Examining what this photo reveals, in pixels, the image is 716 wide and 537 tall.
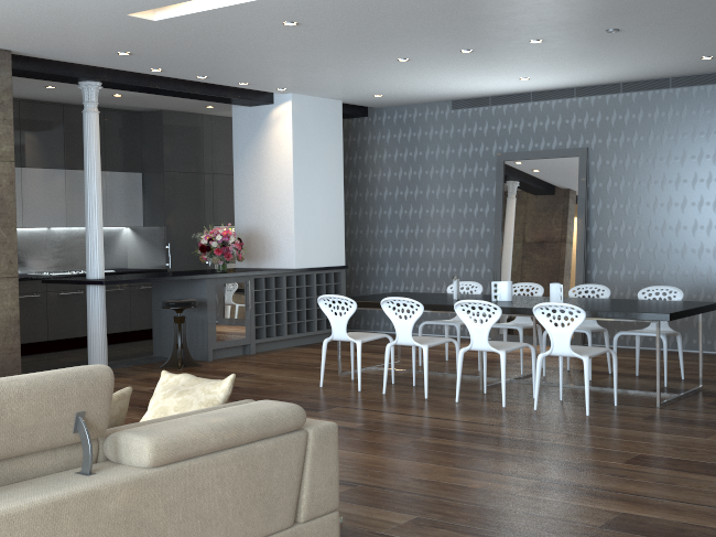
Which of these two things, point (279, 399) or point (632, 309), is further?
point (279, 399)

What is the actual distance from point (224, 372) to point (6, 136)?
2.99 meters

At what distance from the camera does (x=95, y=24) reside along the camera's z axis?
25.0 ft

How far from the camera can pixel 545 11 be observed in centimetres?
723

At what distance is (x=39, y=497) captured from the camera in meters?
3.06

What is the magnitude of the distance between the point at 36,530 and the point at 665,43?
7205 mm

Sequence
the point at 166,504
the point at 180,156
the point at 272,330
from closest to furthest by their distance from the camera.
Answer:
the point at 166,504
the point at 272,330
the point at 180,156

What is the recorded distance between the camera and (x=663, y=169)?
1058cm

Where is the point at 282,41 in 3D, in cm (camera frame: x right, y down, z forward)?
(-64, -193, 833)

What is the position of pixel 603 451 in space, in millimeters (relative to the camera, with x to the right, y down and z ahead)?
(1515, 1131, 5970)

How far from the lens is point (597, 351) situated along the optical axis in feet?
24.0

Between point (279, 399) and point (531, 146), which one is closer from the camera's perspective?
point (279, 399)

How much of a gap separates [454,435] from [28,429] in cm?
382

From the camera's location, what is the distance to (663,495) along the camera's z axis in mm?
4966

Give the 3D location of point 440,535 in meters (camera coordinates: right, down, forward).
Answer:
(0.37, 1.21, 4.43)

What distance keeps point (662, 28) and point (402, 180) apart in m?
5.35

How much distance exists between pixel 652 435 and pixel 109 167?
8.55 metres

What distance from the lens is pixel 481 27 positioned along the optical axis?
7.78 meters

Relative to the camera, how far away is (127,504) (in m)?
3.28

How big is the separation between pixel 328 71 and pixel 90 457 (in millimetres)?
7133

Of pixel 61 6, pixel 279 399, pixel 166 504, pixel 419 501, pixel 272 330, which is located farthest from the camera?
pixel 272 330

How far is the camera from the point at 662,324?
28.6ft

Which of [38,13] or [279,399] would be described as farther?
[279,399]
